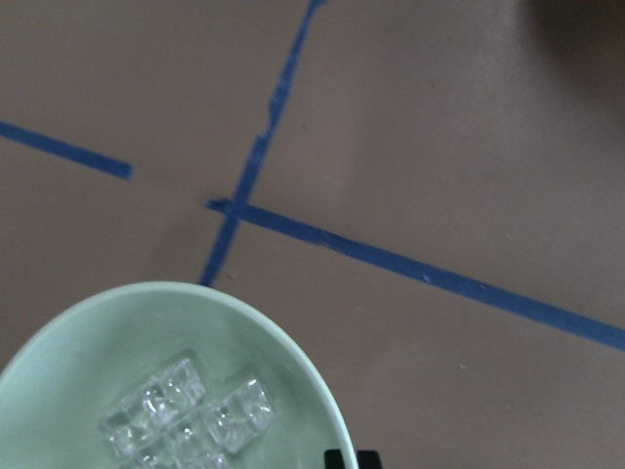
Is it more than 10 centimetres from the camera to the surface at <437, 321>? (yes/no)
Yes.
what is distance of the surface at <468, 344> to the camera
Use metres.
0.228
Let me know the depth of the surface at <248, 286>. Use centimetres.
25.3
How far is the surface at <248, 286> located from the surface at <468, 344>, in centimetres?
12.0
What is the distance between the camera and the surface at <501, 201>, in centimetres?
23.3
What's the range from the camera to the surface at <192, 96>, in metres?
0.279
